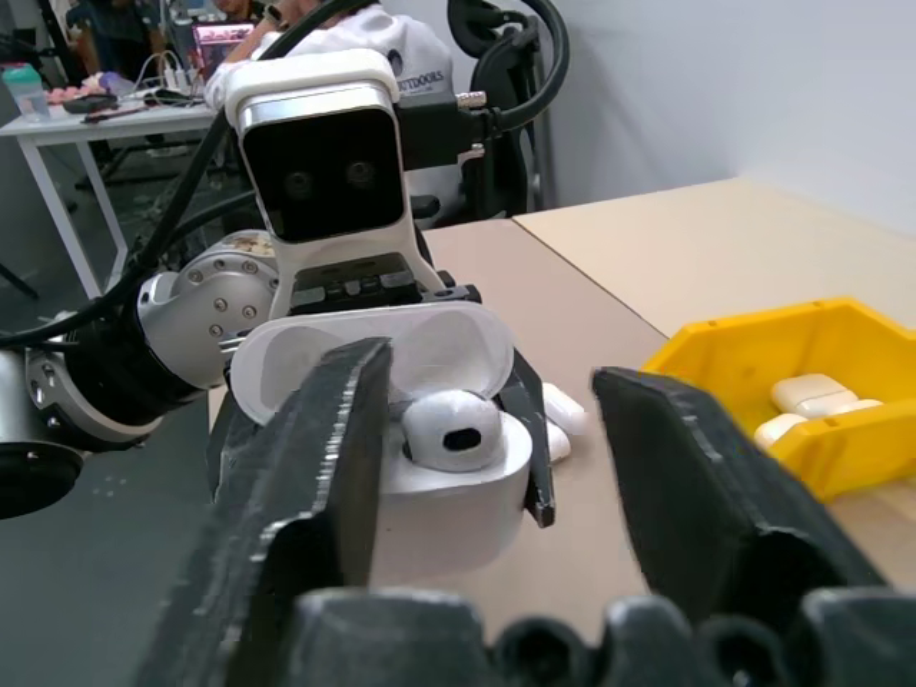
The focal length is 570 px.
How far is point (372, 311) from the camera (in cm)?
11.1
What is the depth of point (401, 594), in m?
0.058
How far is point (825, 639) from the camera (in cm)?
5.6
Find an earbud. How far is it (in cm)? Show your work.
Pixel: (452, 428)
Edges: (404, 434), (501, 428)
Size in pixels = √((501 − 404)² + (434 − 428)²) = 97 px
Real size ≈ 1.8 cm
Depth = focal length × real size ÷ size in pixels = 570 × 1.8 ÷ 97 = 10.6 cm
